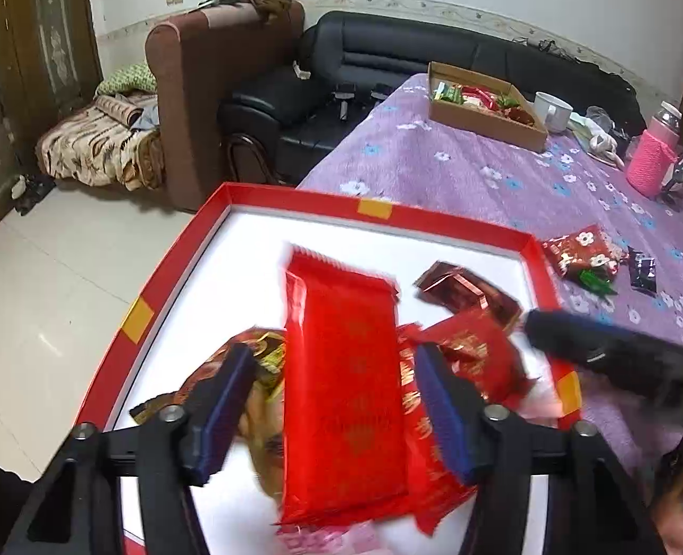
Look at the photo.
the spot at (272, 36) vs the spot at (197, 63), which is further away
The spot at (272, 36).
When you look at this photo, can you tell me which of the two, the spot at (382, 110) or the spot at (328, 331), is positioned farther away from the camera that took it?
The spot at (382, 110).
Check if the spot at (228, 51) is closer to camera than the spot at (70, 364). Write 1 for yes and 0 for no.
0
